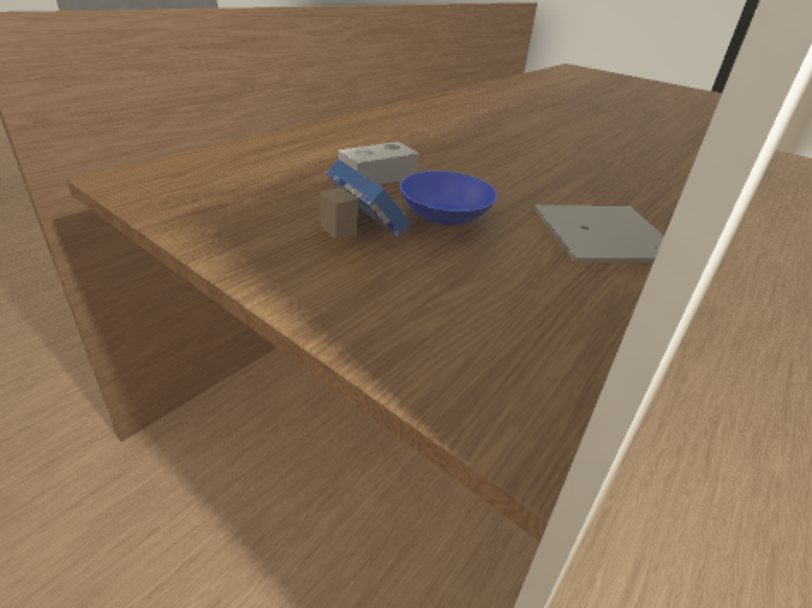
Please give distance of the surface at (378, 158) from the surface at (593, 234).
367 mm
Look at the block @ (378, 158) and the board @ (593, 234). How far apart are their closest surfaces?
220 mm
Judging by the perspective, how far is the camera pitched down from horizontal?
37°
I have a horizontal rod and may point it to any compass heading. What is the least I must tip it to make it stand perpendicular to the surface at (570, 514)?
0°
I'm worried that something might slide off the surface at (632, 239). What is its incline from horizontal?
0°
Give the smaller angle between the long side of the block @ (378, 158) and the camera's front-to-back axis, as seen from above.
53°
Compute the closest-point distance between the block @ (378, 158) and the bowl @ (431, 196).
69 mm
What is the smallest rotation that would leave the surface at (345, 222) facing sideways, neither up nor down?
0°
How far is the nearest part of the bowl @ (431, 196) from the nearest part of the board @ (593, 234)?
89 mm
